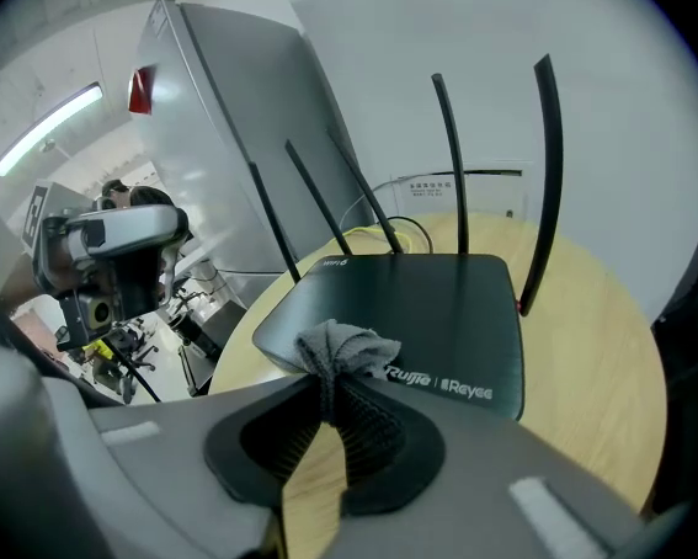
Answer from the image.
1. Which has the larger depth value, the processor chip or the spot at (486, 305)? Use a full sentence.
I can't spot any processor chip.
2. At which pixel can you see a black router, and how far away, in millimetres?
(415, 319), 145 millimeters
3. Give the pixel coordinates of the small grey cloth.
(339, 347)
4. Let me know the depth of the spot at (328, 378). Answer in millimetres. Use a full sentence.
From the viewpoint of this photo, the spot at (328, 378) is 98 millimeters away.
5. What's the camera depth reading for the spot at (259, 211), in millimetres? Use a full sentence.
The spot at (259, 211) has a depth from the camera of 369 millimeters.
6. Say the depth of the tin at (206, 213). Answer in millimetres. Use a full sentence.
I can't spot any tin.
